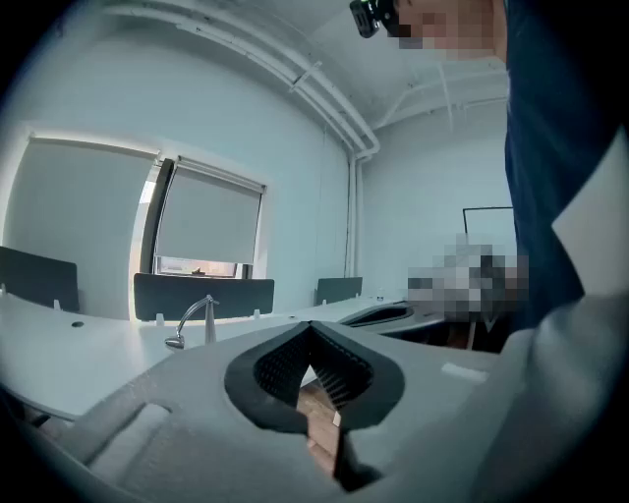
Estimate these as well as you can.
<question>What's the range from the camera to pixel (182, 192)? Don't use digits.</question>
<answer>Seventy-seven centimetres</answer>
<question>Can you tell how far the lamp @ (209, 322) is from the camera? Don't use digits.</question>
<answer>Forty-one centimetres</answer>
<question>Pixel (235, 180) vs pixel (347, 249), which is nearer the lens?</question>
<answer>Pixel (235, 180)</answer>
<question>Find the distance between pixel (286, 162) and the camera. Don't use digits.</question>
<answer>One hundred twenty centimetres</answer>
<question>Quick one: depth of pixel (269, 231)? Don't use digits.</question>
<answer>One hundred eight centimetres</answer>
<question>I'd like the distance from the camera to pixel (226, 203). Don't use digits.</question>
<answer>One hundred one centimetres</answer>
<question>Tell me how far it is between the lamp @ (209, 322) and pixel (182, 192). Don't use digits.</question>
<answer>Ninety-one centimetres</answer>
